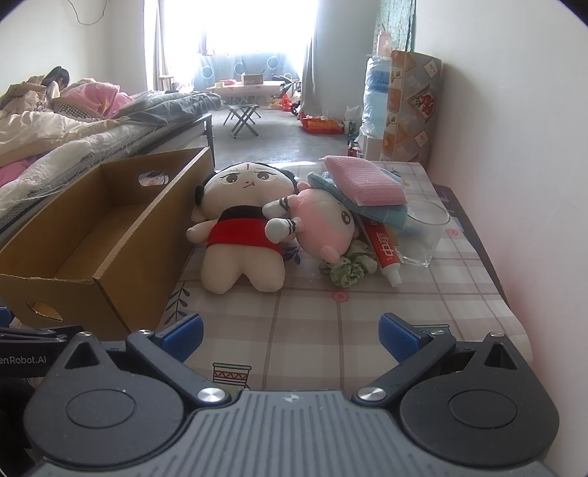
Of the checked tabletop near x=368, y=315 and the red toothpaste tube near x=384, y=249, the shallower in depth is the checked tabletop.
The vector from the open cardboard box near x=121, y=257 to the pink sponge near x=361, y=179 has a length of 275 millimeters.
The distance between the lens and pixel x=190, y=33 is 2643 millimeters.
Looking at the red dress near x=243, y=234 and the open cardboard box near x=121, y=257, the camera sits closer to the open cardboard box.
